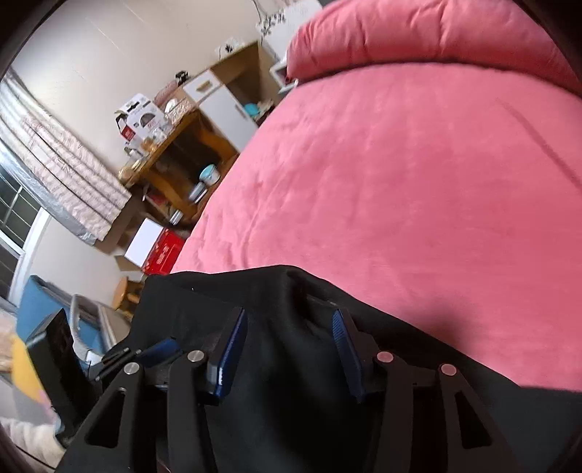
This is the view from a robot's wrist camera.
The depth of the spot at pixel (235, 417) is 0.127 meters.
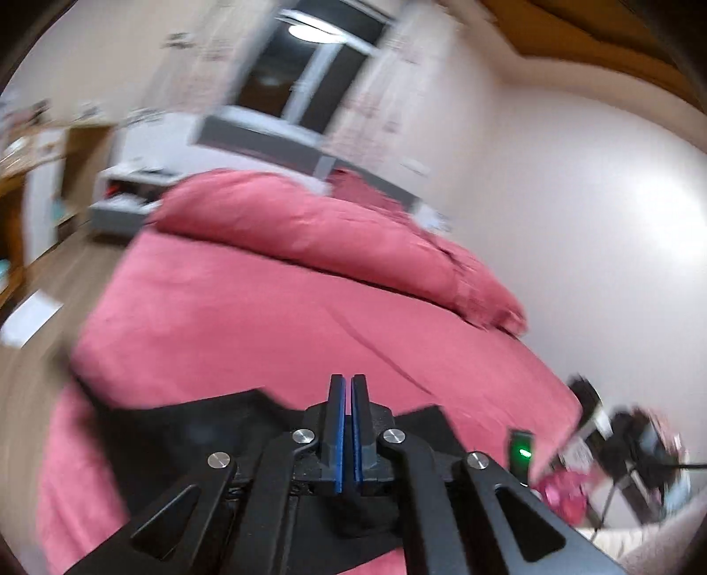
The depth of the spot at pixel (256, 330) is 0.472 meters.
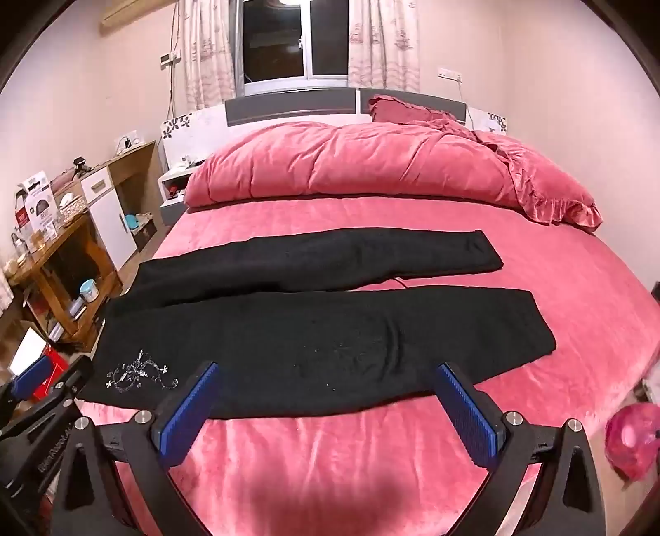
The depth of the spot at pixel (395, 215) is 0.630 meters.
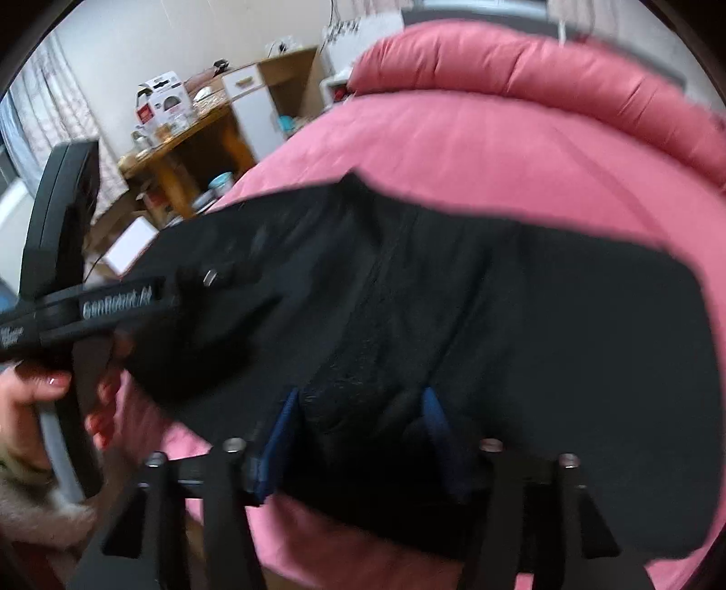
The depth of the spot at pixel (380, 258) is 0.181 meters.
